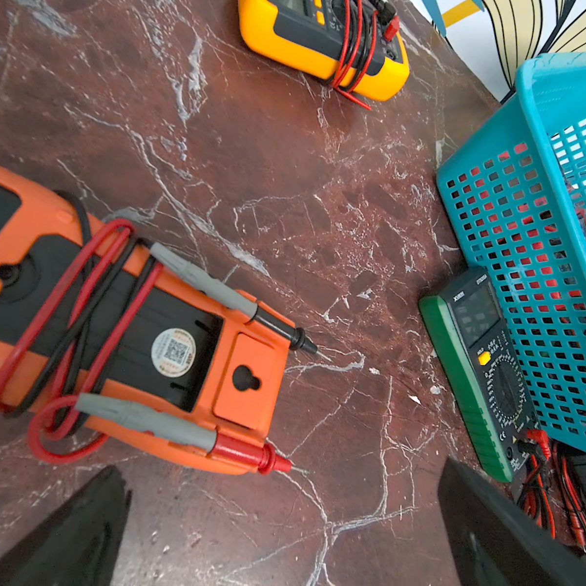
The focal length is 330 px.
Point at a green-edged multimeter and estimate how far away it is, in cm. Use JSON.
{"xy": [466, 324], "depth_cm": 28.6}
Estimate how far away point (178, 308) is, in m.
0.153
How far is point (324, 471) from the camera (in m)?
0.221
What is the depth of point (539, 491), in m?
0.308
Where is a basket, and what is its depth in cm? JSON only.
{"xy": [505, 202], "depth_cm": 28.8}
